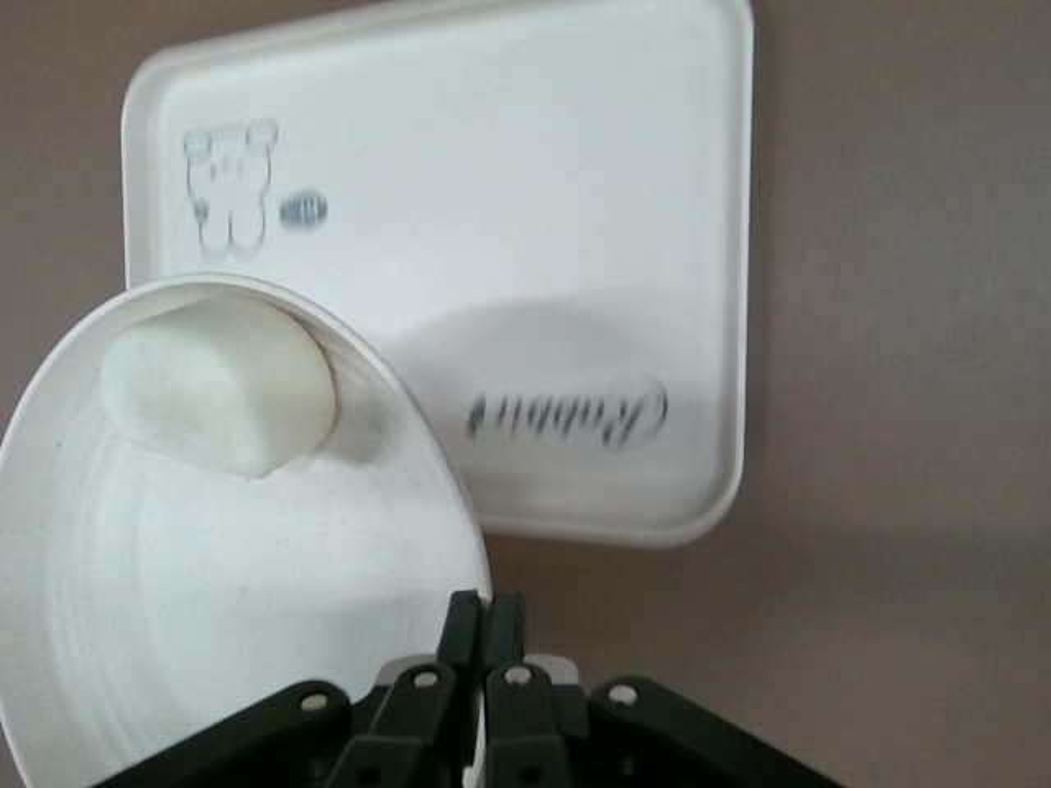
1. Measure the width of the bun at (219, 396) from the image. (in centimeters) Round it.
Around 6 centimeters, I'd say.
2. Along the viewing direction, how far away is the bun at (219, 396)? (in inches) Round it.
About 6 inches from the camera.
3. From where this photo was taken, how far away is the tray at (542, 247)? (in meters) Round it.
Looks like 0.26 meters.
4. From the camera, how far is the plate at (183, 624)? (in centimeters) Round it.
The depth is 21 centimeters.
